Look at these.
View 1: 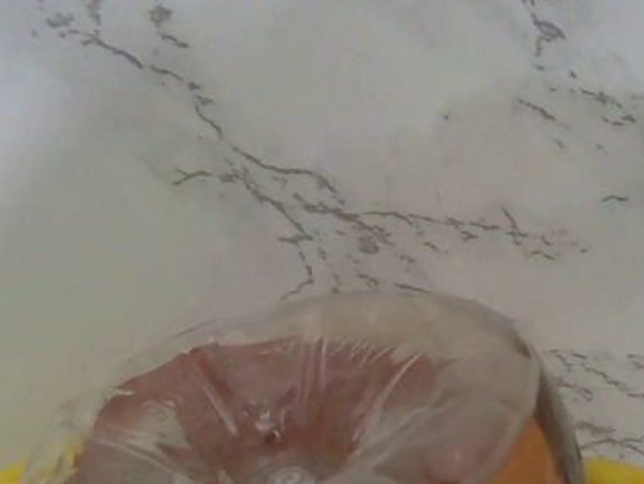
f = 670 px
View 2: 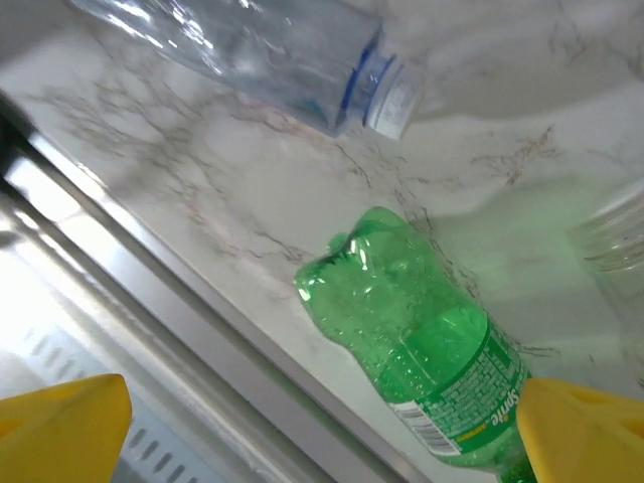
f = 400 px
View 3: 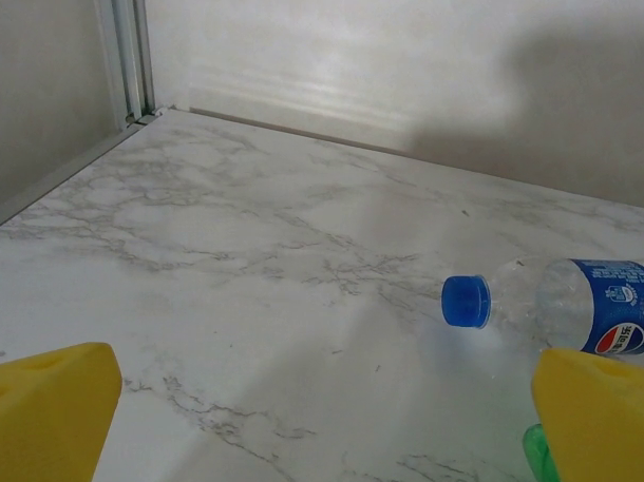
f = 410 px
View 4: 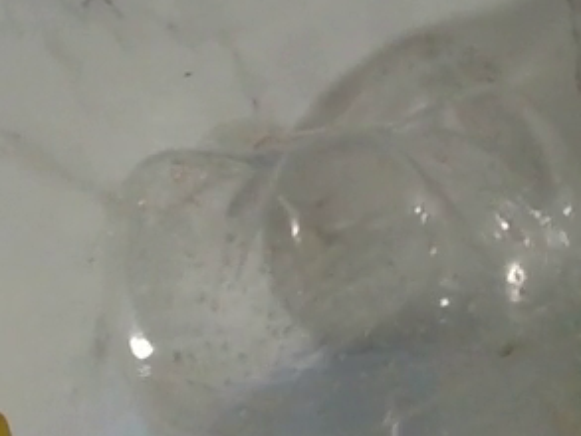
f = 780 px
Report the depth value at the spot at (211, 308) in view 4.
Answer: 5.2 inches.
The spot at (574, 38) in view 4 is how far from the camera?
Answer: 5.7 inches.
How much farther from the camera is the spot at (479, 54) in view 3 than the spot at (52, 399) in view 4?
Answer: 11.2 inches.
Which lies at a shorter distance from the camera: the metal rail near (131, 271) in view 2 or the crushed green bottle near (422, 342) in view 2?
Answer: The crushed green bottle.
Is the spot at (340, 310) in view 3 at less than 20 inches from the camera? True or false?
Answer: True.
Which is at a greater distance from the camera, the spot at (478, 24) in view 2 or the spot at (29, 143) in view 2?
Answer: The spot at (29, 143) in view 2.
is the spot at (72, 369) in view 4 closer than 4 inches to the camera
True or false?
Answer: False.
